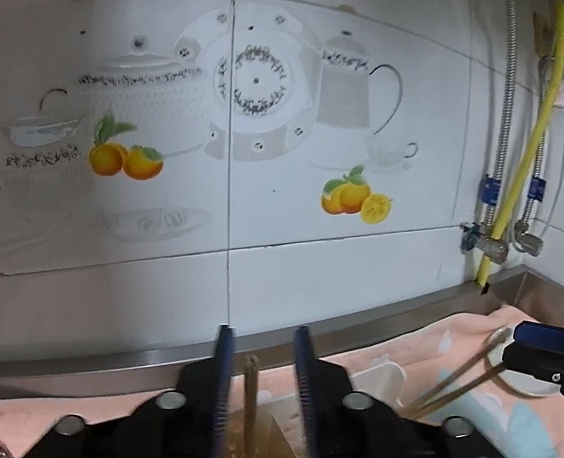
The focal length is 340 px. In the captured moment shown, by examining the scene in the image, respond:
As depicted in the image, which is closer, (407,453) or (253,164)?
(407,453)

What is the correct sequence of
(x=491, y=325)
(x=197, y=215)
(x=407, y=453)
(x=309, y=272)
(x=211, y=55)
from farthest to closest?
(x=491, y=325) > (x=309, y=272) > (x=197, y=215) > (x=211, y=55) > (x=407, y=453)

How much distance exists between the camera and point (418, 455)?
0.207 ft

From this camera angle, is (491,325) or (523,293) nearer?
(491,325)

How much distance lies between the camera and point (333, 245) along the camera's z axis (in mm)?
378

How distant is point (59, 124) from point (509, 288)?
765 mm

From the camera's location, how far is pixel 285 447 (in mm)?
228

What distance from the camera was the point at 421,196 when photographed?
40.9cm

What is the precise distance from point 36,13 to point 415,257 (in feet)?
1.702

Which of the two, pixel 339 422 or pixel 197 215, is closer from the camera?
pixel 339 422

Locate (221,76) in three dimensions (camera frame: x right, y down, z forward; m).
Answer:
(-0.051, -0.134, 0.269)

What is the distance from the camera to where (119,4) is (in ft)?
0.690

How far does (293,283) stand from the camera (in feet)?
1.225

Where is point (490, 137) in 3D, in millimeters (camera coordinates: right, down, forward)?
(320, -145, 433)

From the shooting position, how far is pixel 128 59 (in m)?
0.232

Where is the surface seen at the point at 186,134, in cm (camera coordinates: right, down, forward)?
(-8.1, -8.3, 27.5)

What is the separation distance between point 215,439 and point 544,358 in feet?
0.590

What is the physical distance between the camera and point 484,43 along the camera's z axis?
0.373m

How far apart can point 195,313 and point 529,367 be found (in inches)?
12.04

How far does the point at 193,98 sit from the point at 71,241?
16.8cm

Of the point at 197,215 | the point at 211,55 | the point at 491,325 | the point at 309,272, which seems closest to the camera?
the point at 211,55

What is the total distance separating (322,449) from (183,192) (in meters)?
0.260

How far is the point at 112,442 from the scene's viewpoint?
0.213 feet
